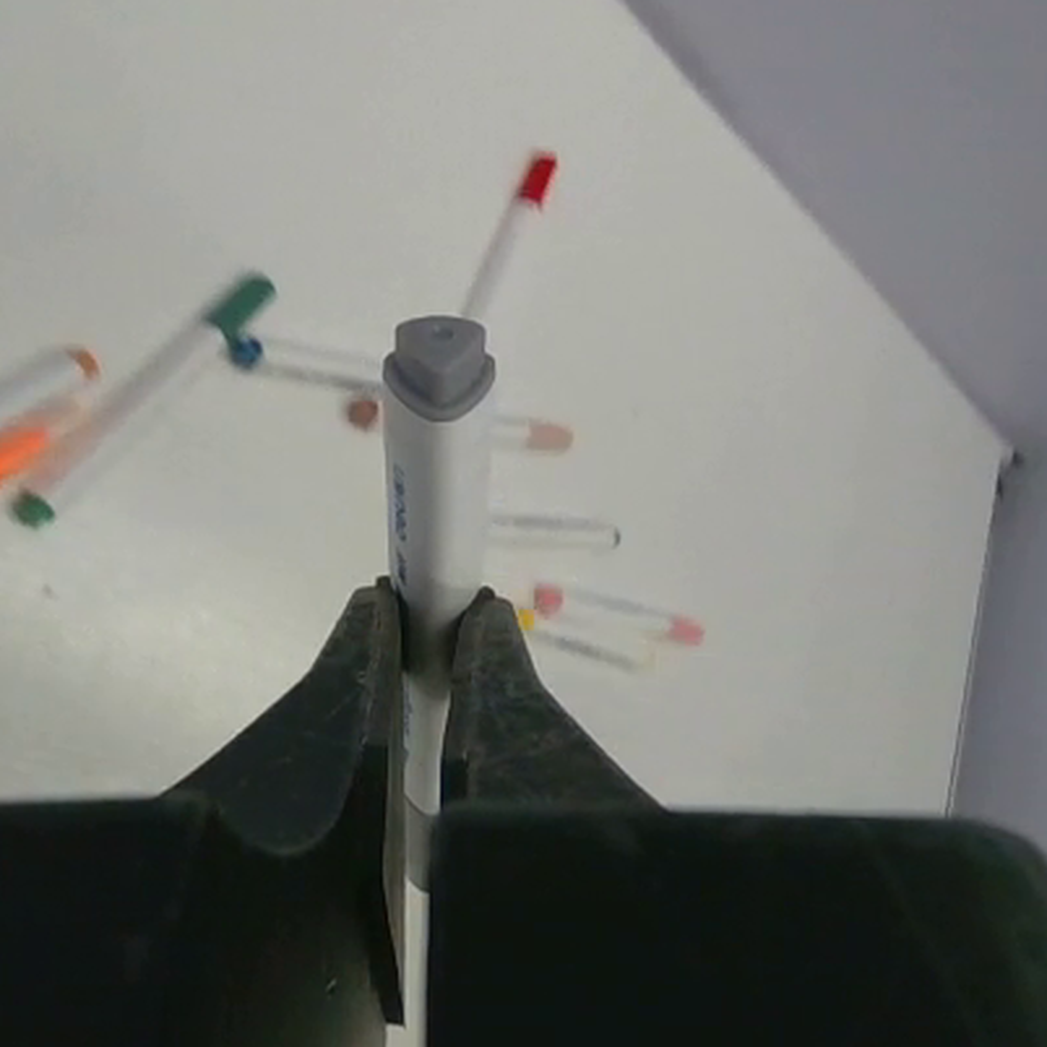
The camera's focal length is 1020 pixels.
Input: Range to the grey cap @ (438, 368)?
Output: The distance between the lens and the grey cap @ (438, 368) is 11 centimeters.
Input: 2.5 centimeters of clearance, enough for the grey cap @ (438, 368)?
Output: yes
